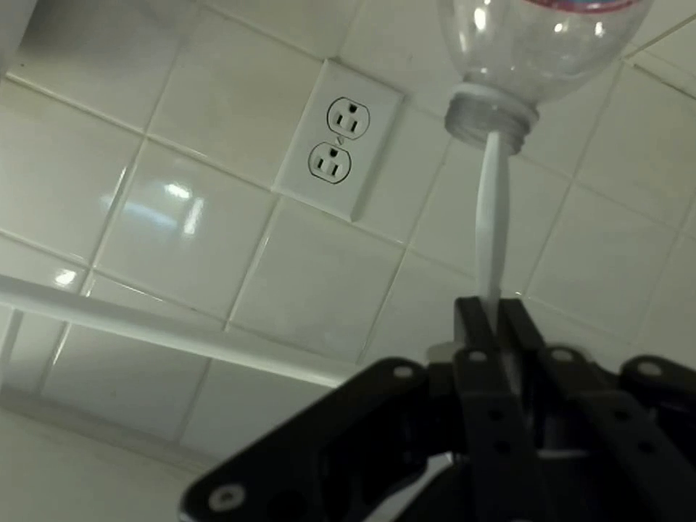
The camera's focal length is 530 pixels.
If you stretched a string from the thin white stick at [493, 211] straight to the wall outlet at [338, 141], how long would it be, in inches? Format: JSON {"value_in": 11.0}
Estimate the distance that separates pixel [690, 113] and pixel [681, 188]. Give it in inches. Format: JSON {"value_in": 2.6}
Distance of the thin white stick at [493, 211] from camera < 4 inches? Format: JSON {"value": false}
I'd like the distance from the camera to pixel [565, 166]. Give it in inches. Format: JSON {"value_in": 17.3}
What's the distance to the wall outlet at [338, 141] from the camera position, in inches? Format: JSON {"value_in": 16.9}
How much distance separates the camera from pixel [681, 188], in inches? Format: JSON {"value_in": 17.6}
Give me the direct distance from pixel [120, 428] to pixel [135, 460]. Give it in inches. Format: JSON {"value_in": 1.2}
